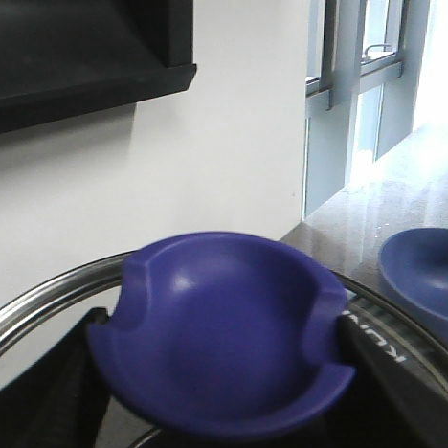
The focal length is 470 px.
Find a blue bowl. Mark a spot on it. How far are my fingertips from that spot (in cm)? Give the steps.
Where the fingertips would meet: at (219, 344), depth ≈ 11.6 cm
Blue bowl: at (216, 347), depth ≈ 10.9 cm
Forward = object depth - fingertip depth = 10.9 - 11.6 = -0.7 cm
Right of the fingertips ≈ -0.1 cm
Down from the fingertips ≈ -0.1 cm
Straight-line distance = sqrt(forward^2 + right^2 + down^2) = sqrt((-0.7)^2 + (-0.1)^2 + (-0.1)^2) = 0.7 cm
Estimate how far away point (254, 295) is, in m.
0.120
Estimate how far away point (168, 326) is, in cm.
11.0
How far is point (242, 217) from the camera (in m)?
0.686
